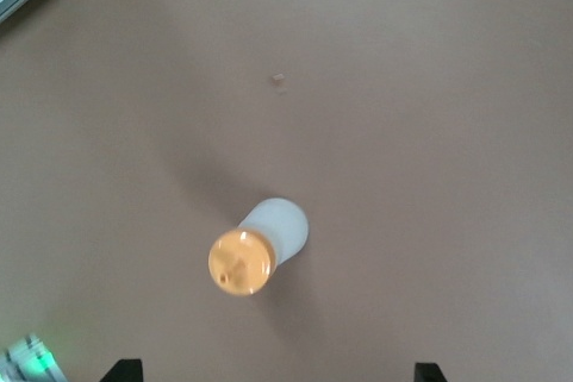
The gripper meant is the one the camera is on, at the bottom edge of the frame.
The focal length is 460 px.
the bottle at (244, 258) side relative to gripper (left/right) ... left
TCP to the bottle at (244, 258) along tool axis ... 9 inches
